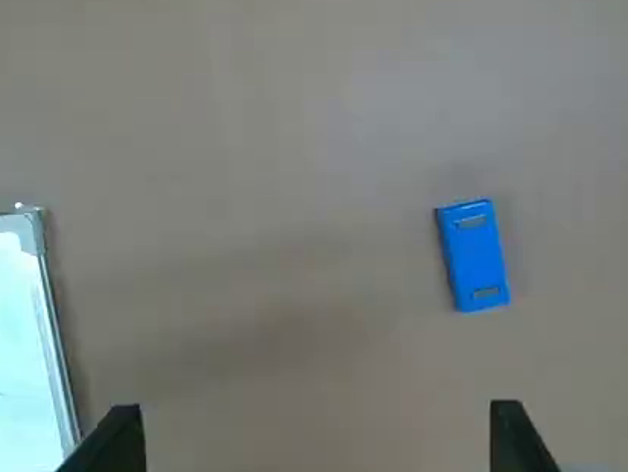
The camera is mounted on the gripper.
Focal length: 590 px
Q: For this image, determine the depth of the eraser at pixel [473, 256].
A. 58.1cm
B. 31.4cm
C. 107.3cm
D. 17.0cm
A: A. 58.1cm
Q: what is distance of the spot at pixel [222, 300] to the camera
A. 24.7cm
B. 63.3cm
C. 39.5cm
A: B. 63.3cm
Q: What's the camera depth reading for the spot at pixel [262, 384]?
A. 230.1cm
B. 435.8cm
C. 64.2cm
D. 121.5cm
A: C. 64.2cm
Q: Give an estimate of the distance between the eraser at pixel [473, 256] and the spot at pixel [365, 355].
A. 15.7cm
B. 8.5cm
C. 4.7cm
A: A. 15.7cm
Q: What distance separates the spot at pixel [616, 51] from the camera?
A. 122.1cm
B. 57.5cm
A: B. 57.5cm
